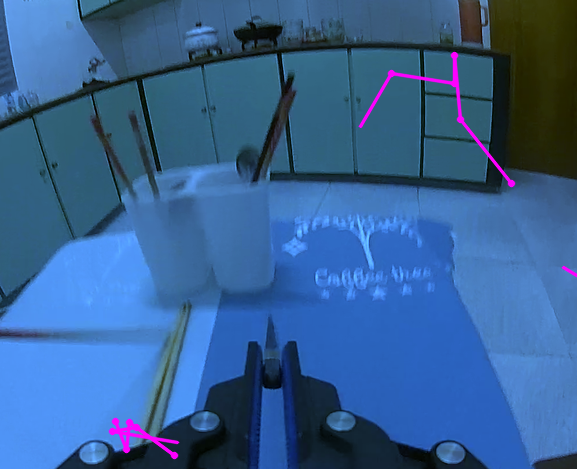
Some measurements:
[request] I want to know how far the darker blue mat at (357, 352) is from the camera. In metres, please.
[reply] 0.29 meters
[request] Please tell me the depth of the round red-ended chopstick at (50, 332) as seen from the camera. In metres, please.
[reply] 0.34 meters
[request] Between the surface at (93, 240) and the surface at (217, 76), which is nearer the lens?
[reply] the surface at (93, 240)
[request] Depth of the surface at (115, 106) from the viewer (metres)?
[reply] 1.81 meters
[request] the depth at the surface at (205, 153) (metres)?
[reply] 2.14 meters
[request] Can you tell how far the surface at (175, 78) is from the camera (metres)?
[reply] 1.92 meters
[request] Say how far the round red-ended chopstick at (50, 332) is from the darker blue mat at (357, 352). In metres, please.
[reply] 0.34 meters
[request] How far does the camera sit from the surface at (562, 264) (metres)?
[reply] 1.15 meters
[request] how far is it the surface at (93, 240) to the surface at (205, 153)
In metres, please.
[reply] 1.71 meters
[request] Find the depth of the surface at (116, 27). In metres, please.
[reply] 2.29 meters
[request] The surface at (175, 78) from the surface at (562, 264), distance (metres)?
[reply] 2.23 meters
